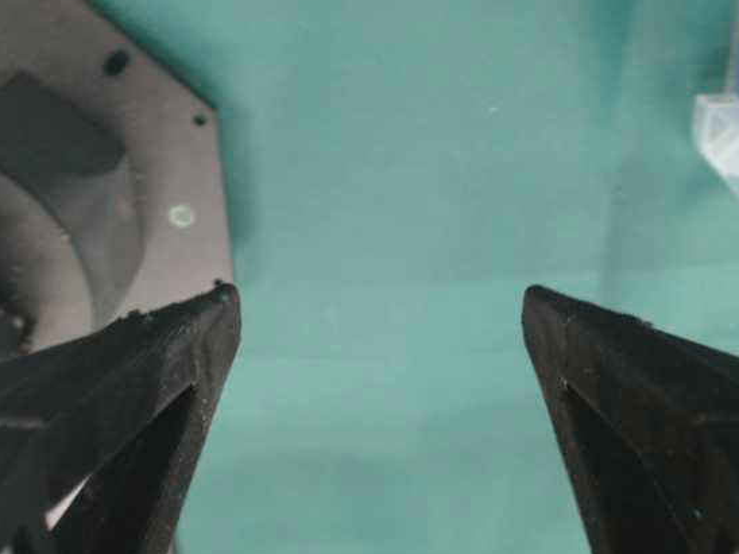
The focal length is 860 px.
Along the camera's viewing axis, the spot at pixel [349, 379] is 449 mm out.
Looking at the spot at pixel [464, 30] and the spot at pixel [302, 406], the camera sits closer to the spot at pixel [464, 30].
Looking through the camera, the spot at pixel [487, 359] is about 445 mm away.
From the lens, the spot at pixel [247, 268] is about 415 mm away.
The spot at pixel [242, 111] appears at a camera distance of 376 mm.
